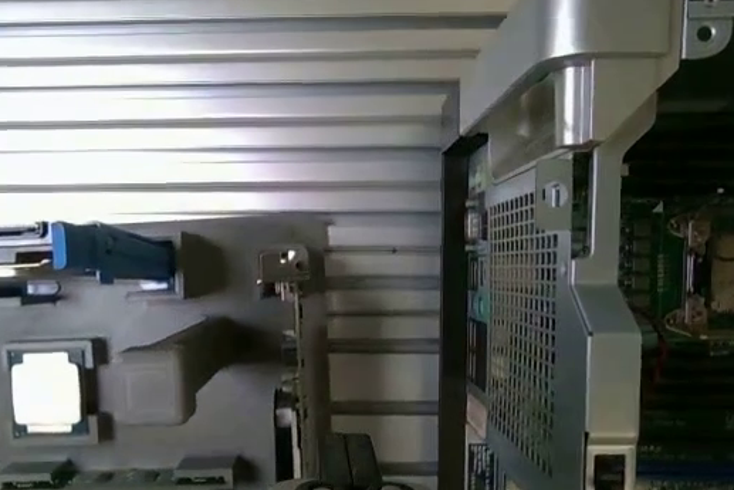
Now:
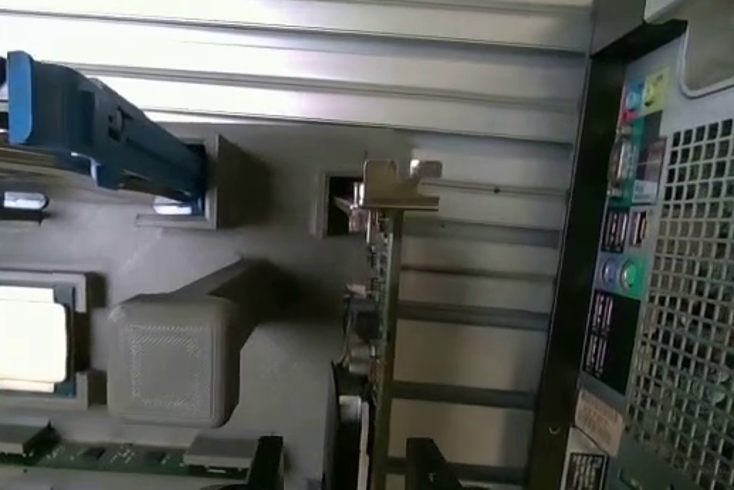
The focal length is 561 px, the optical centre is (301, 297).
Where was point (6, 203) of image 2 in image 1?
[29, 291]
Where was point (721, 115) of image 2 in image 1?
[505, 198]
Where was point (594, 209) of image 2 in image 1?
[459, 260]
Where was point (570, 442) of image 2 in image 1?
[466, 435]
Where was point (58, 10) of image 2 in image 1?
[60, 148]
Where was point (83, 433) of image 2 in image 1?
[95, 463]
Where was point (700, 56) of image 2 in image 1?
[498, 155]
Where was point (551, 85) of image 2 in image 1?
[422, 172]
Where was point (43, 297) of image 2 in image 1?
[60, 359]
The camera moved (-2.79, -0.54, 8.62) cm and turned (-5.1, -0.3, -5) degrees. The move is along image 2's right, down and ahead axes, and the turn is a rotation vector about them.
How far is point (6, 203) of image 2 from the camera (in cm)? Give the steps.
In image 1: (29, 291)
Lens distortion: small
Without the rotation = (29, 291) rotated by (5.1, 0.3, 5) degrees = (35, 217)
Parallax in x = 35 - 6 = 29 px
Pixels from centre = 35 - 301 = -266 px
Depth = (focal length × move right - pixels from centre × move ahead) / parallax = (561 × (-2.79) - (-266) × 8.62) / 29 = (-1565.19 - (-2292.92)) / 29 = 727.73 / 29 = 25.1 cm
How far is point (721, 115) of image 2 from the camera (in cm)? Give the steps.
In image 1: (505, 198)
Lens distortion: small
Without the rotation = (505, 198) rotated by (5.1, 0.3, 5) degrees = (522, 164)
Parallax in x = 522 - 721 = -199 px
Pixels from centre = 522 - 301 = 221 px
Depth = (focal length × move right - pixels from centre × move ahead) / parallax = (561 × (-2.79) - 221 × 8.62) / (-199) = (-1565.19 - 1905.02) / (-199) = -3470.21 / (-199) = 17.4 cm
